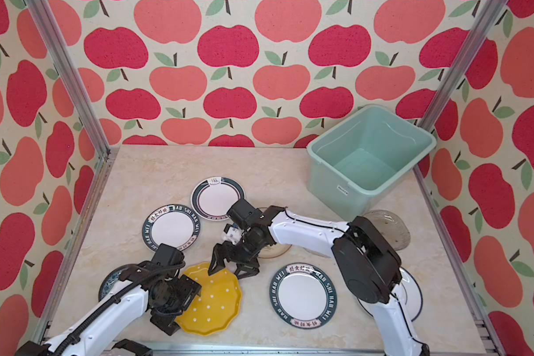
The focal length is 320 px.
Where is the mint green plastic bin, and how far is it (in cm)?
(347, 167), 119.2 cm
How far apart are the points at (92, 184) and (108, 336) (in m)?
0.808
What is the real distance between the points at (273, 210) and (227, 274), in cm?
27.9
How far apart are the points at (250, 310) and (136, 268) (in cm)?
36.2
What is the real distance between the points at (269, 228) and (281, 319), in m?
0.282
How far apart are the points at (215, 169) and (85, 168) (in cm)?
46.3
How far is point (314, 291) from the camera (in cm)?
88.9
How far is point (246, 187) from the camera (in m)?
1.123
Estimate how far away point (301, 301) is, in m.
0.864
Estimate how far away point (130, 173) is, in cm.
116.8
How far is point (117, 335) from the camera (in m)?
0.526
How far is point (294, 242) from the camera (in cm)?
66.4
